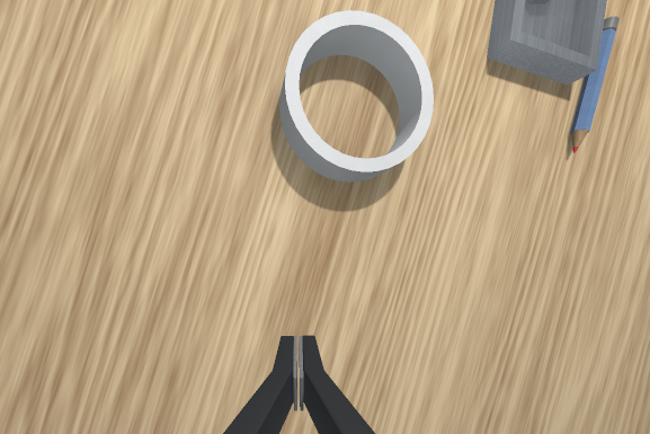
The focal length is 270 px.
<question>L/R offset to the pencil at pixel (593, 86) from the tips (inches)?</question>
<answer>9 inches to the right, approximately.</answer>
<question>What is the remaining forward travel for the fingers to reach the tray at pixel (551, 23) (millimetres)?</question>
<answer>About 169 millimetres, forward only.</answer>
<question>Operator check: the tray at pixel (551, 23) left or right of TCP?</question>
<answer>The answer is right.</answer>
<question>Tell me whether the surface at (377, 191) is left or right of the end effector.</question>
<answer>From what I can see, right.</answer>
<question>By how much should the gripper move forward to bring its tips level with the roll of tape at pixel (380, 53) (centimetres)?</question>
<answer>12 centimetres more.</answer>
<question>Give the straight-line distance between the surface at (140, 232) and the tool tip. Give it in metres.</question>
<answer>Distance is 0.12 metres.</answer>
